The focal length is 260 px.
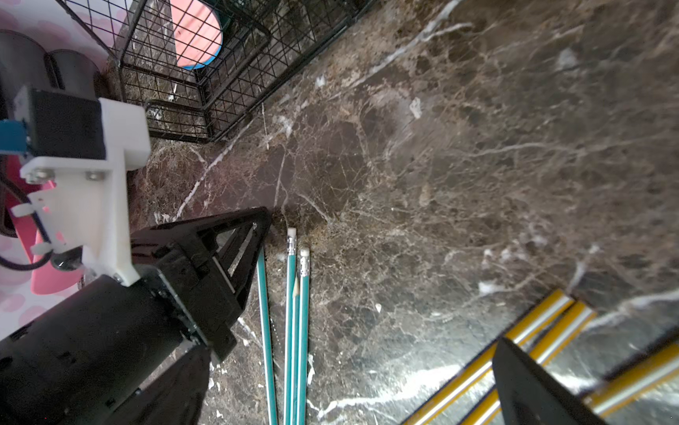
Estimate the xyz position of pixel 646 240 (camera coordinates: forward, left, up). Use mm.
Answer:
(109, -125, -11)

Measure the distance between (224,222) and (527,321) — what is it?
0.182m

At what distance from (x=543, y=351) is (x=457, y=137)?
10.6cm

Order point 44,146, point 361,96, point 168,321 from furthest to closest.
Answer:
point 361,96 → point 168,321 → point 44,146

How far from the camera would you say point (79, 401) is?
0.112m

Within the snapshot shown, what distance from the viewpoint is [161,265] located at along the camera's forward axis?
137mm

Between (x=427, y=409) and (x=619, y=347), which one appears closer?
(x=619, y=347)

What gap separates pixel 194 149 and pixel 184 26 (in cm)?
11.2

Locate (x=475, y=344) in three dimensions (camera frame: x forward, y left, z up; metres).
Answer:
(0.147, -0.074, -0.067)

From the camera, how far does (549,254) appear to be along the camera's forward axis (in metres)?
0.127

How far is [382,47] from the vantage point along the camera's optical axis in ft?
0.546

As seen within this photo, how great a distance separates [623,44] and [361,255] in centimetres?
15.5

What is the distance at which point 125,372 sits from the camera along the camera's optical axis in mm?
125

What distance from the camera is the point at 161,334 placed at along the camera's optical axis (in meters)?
0.137

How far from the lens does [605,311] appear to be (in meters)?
0.117

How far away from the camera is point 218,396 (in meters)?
0.292

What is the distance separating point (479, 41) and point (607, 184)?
86 mm

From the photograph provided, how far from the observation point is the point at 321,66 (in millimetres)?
193

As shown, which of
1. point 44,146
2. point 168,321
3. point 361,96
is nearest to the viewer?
point 44,146

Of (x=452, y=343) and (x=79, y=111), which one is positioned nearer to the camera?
(x=79, y=111)

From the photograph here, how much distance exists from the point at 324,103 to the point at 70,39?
529 mm

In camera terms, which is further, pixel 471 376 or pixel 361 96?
pixel 361 96

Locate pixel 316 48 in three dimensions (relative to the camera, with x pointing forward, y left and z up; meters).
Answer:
(0.189, 0.017, 0.110)
